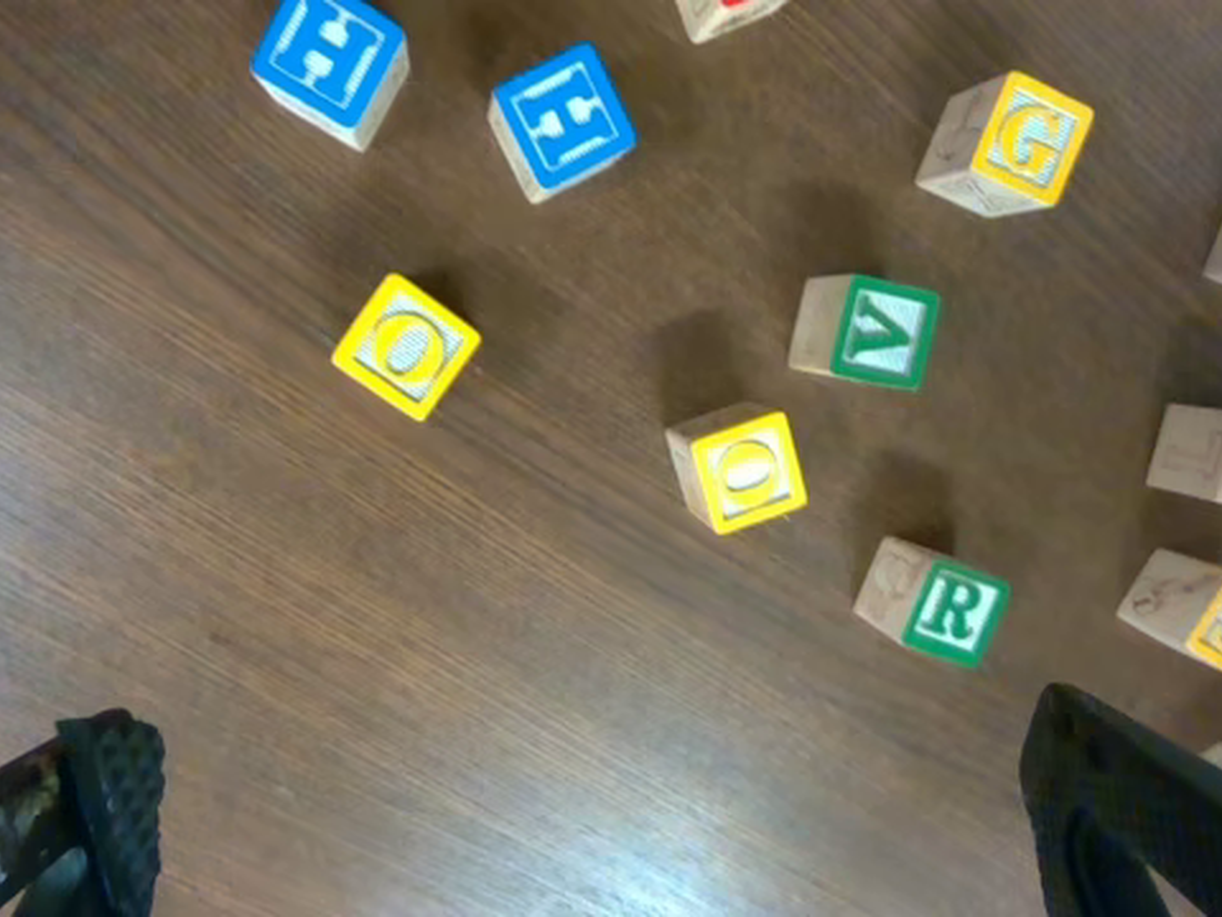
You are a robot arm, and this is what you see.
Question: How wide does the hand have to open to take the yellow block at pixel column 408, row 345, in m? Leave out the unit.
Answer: 0.031

